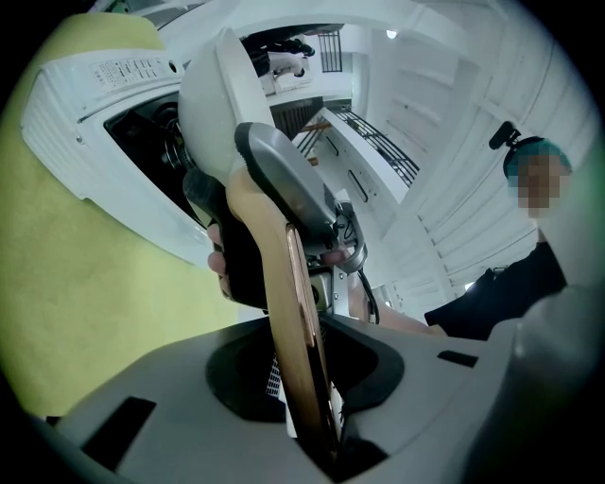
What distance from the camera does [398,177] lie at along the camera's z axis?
241.7 cm

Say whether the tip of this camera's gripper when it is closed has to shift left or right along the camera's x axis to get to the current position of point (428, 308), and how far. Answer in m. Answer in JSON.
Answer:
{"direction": "right", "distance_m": 2.463}

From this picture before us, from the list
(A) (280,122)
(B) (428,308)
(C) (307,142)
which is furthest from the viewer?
(C) (307,142)

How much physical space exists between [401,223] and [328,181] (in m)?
2.49

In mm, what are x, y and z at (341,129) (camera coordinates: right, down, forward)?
(1189, -3356, 3464)

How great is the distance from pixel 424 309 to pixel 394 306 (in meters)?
1.21

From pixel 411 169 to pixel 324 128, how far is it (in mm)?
2967

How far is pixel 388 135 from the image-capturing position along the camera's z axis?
4.67 m

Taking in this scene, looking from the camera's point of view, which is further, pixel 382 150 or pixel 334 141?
pixel 334 141

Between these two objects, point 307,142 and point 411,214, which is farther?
point 307,142

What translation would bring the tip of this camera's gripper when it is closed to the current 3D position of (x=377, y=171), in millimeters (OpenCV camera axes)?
(1586, -1570, 2483)

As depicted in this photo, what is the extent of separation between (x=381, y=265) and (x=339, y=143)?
3.79 meters

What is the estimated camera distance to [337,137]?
3.74 meters

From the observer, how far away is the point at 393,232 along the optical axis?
2.73 metres

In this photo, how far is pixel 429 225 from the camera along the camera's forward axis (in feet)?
6.08

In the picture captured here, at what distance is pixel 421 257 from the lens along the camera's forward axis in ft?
7.21

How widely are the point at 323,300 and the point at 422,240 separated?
2.87 metres

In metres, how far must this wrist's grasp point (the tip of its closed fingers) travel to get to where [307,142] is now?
4.52

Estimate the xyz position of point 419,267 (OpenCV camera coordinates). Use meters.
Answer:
(2.283, 0.445, 2.294)

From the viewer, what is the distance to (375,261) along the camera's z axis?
3168 mm

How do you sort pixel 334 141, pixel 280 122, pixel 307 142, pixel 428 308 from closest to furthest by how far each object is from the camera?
pixel 428 308 → pixel 280 122 → pixel 307 142 → pixel 334 141

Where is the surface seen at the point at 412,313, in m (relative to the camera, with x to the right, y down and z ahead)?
(2.579, 1.608, 2.631)

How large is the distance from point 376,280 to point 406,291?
0.81 m

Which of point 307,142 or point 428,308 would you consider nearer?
point 428,308

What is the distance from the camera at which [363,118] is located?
4955 millimetres

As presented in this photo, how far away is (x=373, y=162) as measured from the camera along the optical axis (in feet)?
8.93
